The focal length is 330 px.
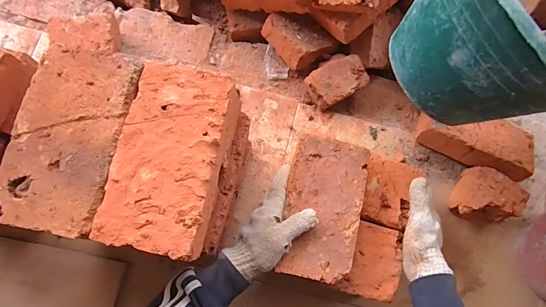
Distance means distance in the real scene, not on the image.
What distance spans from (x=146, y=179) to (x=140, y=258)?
0.875 ft

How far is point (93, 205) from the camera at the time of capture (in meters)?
0.328

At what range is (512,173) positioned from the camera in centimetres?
57.2

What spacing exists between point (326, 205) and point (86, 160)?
0.949ft

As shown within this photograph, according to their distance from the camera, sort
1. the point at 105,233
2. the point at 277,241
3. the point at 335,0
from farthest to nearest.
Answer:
the point at 335,0 → the point at 277,241 → the point at 105,233

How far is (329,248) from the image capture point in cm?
43.8

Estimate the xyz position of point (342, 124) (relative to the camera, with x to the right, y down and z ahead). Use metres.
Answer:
(0.131, -0.054, 0.625)

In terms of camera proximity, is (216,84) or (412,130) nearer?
(216,84)

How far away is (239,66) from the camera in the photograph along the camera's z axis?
64.8cm

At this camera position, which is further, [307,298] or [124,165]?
[307,298]

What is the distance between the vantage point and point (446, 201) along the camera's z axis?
0.596 meters

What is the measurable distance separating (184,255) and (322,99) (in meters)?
0.392

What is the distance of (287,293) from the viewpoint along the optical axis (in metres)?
0.554

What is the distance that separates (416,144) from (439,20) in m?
0.303

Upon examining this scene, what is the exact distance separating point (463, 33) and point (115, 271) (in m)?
0.581

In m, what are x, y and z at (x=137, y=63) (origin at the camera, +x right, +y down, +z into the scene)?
(-0.149, -0.099, 0.365)

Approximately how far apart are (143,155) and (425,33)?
1.124ft

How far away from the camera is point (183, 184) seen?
0.332 m

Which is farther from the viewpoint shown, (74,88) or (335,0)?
(335,0)

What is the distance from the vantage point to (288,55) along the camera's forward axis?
611 millimetres

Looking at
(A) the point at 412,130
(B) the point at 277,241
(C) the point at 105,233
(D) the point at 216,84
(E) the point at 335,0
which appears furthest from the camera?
(A) the point at 412,130

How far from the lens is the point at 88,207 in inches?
12.86

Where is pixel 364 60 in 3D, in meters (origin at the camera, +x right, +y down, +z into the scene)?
(0.171, -0.173, 0.618)
